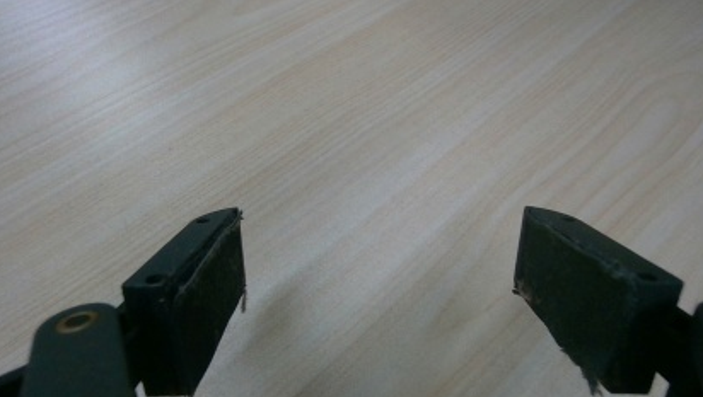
(1) Pick the nearer of the point at (456, 345) and the point at (41, 184).
Solution: point at (456, 345)
(2) Pick the nearer of the point at (686, 273) and the point at (596, 310).
Solution: point at (596, 310)
(3) Pick the nearer of the point at (209, 91) and the point at (316, 189).
Solution: point at (316, 189)
(4) how far apart the point at (209, 91) and the point at (456, 345)
Answer in mm. Just the number.
Solution: 143
(5) Work out how far the point at (316, 189) is from the point at (686, 273). Answer in mm. Just the number.
Solution: 130
(6) Distance between the point at (468, 147) and the point at (596, 310) please
Answer in mm. Just the number.
Solution: 90
